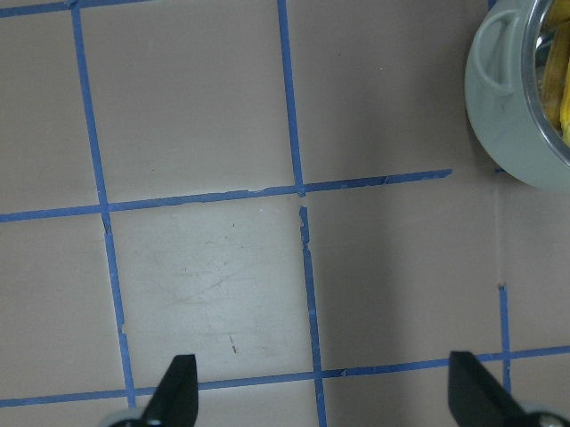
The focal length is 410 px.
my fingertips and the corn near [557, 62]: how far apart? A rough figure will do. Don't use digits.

Four hundred fifty millimetres.

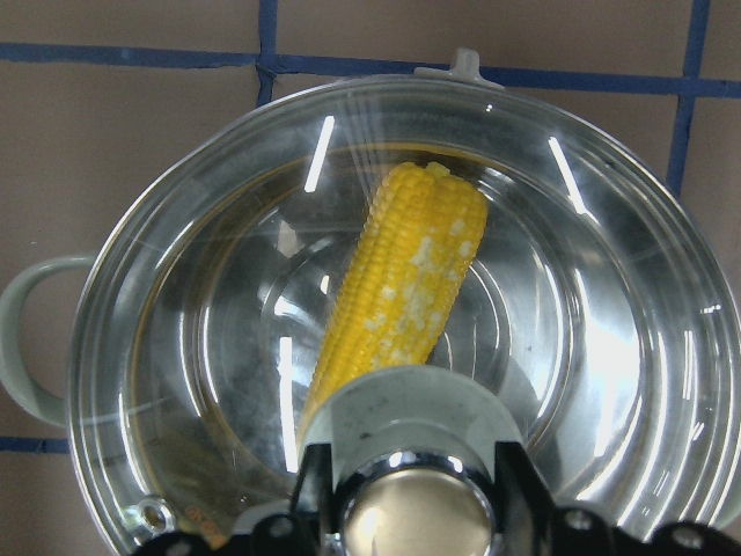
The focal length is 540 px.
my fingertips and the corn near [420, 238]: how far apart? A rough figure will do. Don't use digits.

One hundred one millimetres.

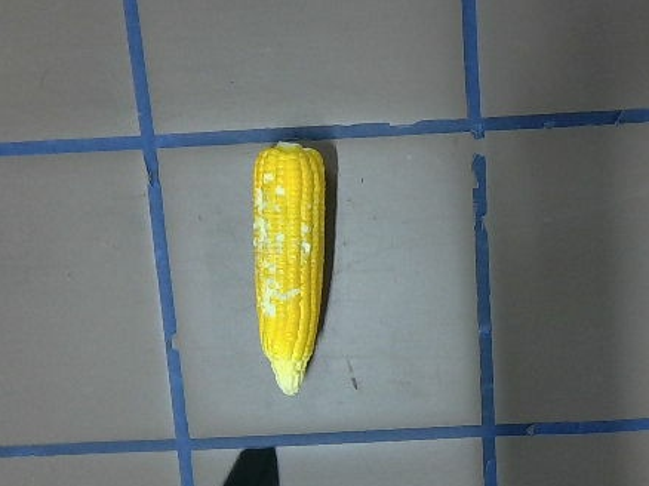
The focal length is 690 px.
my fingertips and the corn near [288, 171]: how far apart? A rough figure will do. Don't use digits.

Three hundred twenty-seven millimetres.

